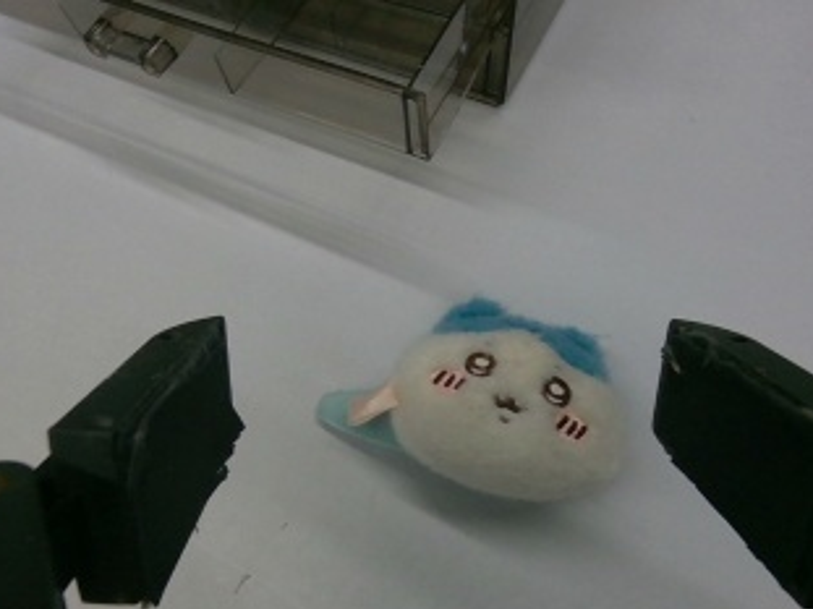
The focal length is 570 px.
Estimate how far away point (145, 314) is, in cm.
20.6
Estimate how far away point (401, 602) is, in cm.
15.9
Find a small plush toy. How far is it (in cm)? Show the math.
Position in the image: (492, 406)
Endpoints: (454, 479), (508, 316)
Size in pixels = √((508 − 454)² + (479 − 316)²) = 172 px
True size ≈ 4.8 cm
Distance from the camera = focal length × true size / size in pixels = 570 × 4.8 / 172 = 15.9 cm
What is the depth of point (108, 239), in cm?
22.2
